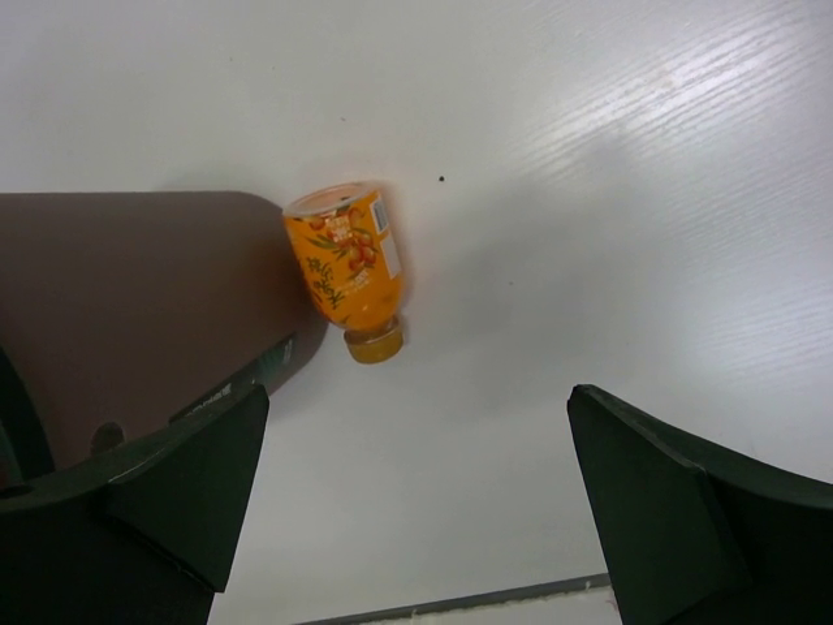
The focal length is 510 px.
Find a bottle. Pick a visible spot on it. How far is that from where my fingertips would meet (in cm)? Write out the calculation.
Where the fingertips would meet: pixel (416, 393), depth ≈ 14.9 cm
Bottle: pixel (336, 224), depth ≈ 30.0 cm
Forward = object depth − fingertip depth = 30.0 − 14.9 = 15.1 cm
Right of the fingertips ≈ -5.0 cm
Down from the fingertips ≈ -7.7 cm
Straight-line distance = √(forward² + right² + down²) = √(15.1² + (-5.0)² + (-7.7)²) = 17.7 cm
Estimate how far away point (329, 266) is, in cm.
31.3
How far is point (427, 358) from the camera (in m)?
0.39
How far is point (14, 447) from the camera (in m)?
0.16
